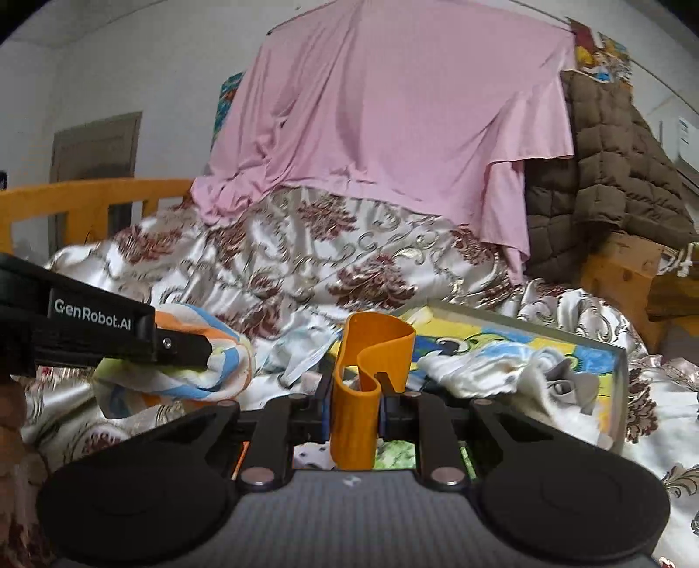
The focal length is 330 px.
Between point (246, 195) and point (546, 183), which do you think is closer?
point (546, 183)

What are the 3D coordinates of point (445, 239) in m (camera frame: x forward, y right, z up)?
(0.712, 0.209, 0.148)

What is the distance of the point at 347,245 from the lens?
2.334ft

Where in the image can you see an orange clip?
[371, 350]

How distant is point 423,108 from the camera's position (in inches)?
38.70

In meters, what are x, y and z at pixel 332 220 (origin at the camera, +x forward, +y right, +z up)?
(0.768, -0.051, 0.202)

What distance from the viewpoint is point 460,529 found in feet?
0.134

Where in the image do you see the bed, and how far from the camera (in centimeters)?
(306, 262), 63.8 centimeters

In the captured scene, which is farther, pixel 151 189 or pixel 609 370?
pixel 151 189

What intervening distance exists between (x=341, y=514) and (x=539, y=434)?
0.054 meters

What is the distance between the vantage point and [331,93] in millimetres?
1013

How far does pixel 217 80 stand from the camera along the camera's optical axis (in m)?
1.090

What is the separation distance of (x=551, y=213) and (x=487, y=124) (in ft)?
1.509

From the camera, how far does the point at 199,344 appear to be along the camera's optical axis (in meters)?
0.155

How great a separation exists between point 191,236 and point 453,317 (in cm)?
54.3

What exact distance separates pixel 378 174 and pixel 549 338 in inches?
30.73

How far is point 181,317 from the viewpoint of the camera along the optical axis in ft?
0.528

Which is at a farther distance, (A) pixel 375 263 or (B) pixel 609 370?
(A) pixel 375 263

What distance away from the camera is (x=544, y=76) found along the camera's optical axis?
27.04 inches
